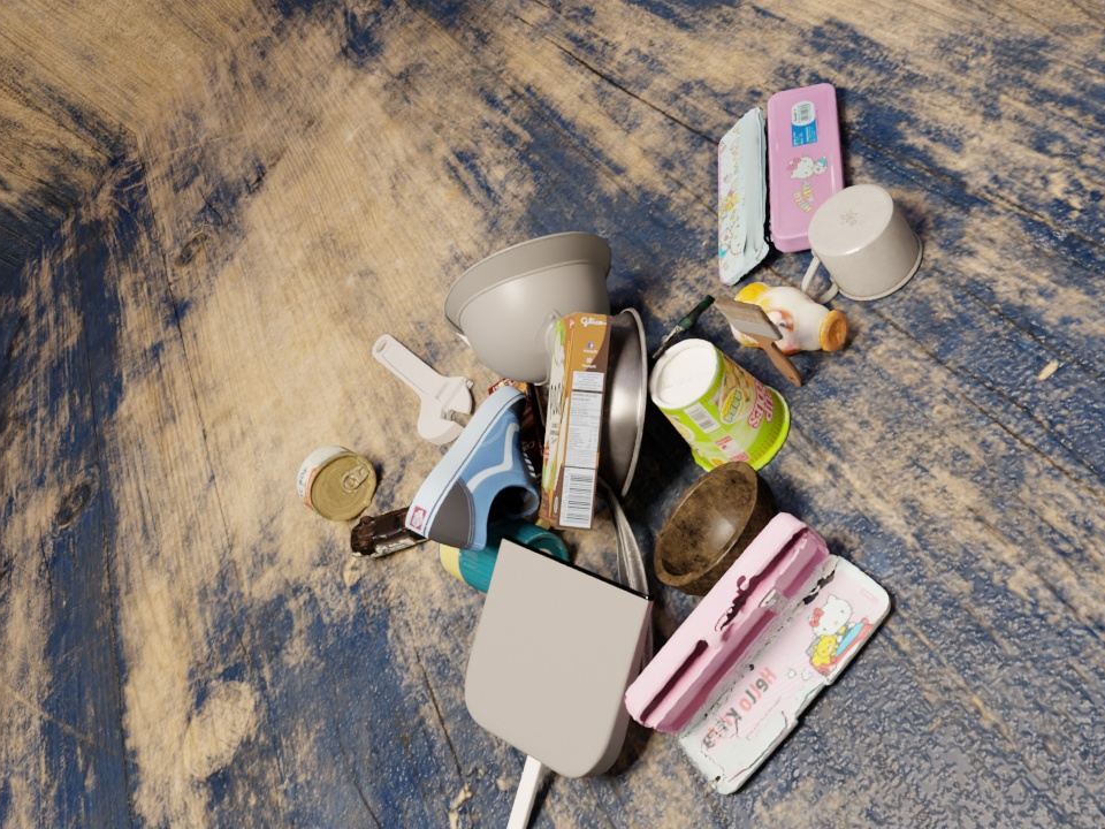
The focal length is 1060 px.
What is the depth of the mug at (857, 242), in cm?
95.5
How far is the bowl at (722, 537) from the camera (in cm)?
88.4
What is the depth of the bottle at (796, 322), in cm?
96.5
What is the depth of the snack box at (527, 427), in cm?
114.3
